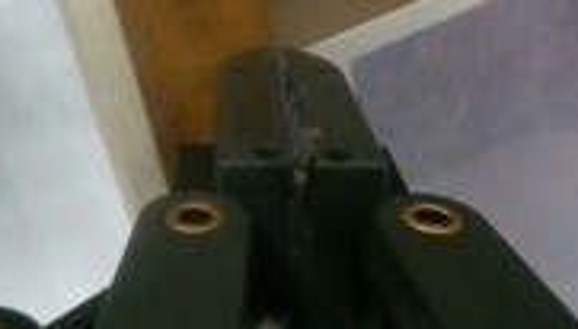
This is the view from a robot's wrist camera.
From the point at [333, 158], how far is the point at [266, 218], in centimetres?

Approx. 1.0 cm

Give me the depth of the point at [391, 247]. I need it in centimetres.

Approx. 7.0 cm

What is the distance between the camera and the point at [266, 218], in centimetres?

Approx. 8.1 cm

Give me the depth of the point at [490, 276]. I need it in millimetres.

Approx. 66 mm

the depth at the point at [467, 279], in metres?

Approx. 0.066 m

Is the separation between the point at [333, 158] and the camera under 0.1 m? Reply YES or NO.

YES

